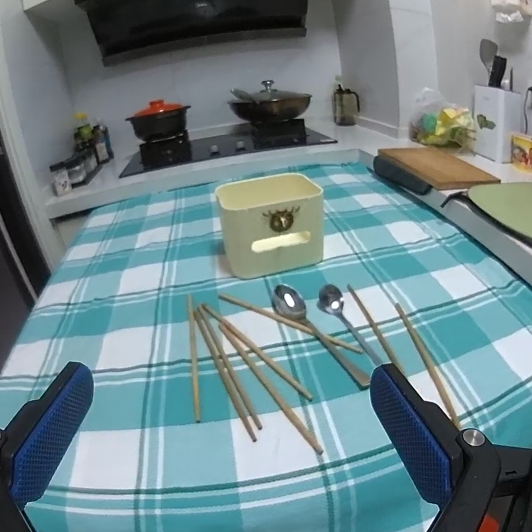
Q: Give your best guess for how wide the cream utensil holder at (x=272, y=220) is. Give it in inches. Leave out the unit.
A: 6.2
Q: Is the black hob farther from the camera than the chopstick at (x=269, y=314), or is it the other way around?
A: black hob
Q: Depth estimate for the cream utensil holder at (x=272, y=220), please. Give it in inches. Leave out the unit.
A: 19.0
